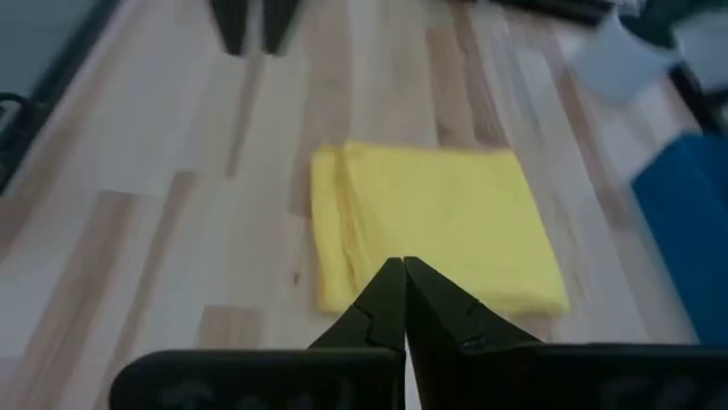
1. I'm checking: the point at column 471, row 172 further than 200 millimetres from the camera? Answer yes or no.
yes
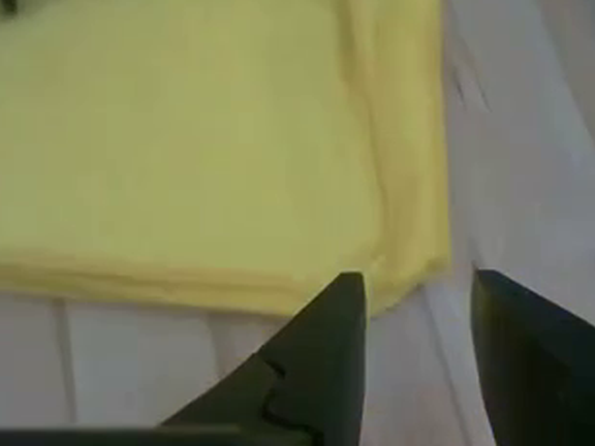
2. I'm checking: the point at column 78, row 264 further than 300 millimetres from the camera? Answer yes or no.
no
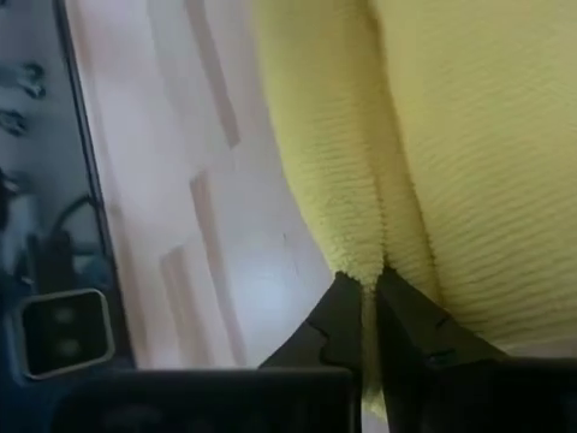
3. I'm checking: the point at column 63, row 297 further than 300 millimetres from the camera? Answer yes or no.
no
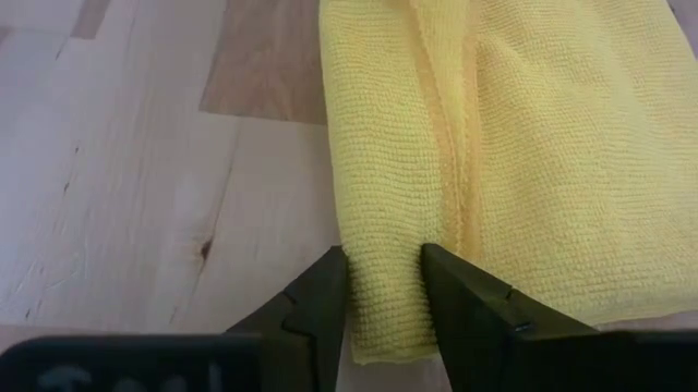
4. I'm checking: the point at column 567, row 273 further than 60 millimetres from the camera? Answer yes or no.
yes
